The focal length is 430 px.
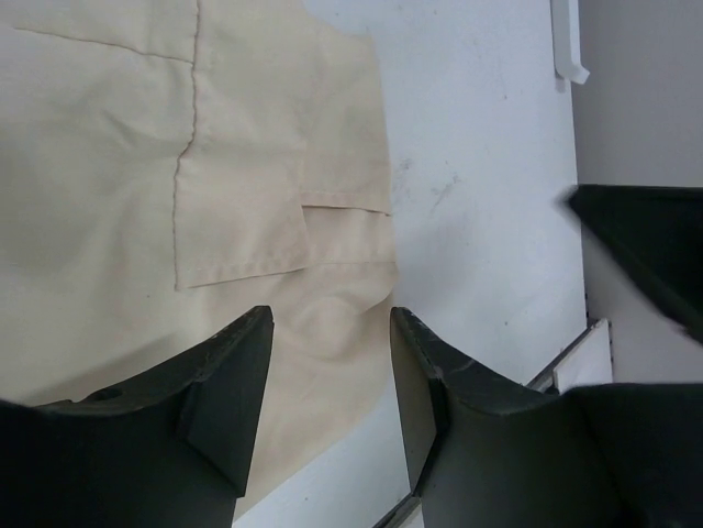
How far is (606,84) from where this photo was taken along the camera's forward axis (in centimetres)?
56.7

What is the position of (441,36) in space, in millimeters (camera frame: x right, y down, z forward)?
(72, -193, 354)

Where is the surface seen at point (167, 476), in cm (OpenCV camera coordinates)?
(-2.8, 3.1, 6.3)

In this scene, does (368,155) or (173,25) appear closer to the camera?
(173,25)

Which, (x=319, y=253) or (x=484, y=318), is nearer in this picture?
(x=319, y=253)

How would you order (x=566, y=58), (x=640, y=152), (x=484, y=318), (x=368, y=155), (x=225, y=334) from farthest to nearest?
(x=640, y=152), (x=566, y=58), (x=484, y=318), (x=368, y=155), (x=225, y=334)

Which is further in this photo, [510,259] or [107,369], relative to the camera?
[510,259]

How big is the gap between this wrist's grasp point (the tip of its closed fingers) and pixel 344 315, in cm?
9.4

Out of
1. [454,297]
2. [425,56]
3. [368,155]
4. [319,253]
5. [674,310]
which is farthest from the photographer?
[454,297]

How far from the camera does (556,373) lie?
1.723 feet

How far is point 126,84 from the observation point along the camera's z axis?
149mm

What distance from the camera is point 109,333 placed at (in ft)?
0.508

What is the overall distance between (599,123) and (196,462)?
671 millimetres

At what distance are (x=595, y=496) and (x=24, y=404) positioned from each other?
6.39 inches

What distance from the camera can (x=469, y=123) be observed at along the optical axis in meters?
0.385

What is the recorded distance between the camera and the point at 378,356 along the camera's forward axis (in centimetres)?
25.7

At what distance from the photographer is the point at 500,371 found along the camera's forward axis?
17.20 inches

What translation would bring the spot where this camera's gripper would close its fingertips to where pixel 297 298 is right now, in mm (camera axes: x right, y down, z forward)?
(-23, -2, 69)

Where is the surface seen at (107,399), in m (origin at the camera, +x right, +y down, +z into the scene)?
(-0.041, 0.021, 0.070)

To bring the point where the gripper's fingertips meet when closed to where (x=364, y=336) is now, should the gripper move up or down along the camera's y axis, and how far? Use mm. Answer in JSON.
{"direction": "down", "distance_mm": 23}

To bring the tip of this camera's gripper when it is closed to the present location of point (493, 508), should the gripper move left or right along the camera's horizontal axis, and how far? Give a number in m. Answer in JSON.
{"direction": "right", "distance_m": 0.025}

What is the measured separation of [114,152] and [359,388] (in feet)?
0.560

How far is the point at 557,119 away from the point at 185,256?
0.494 meters

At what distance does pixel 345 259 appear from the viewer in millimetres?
237

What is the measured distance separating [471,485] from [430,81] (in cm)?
33.9

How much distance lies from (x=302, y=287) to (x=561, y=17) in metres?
0.484

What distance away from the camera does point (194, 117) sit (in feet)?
0.560
